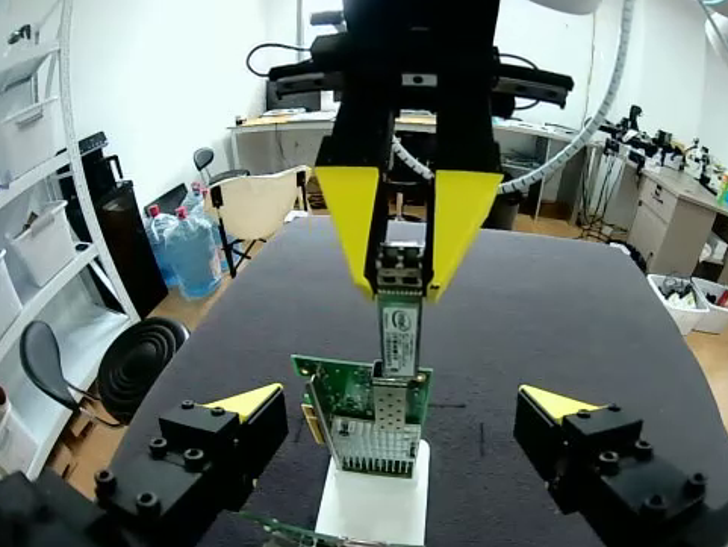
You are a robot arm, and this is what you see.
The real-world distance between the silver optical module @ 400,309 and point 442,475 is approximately 18.3 centimetres.
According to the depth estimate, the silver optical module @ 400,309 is 12.0 centimetres from the camera.
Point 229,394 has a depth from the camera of 28.9 centimetres.
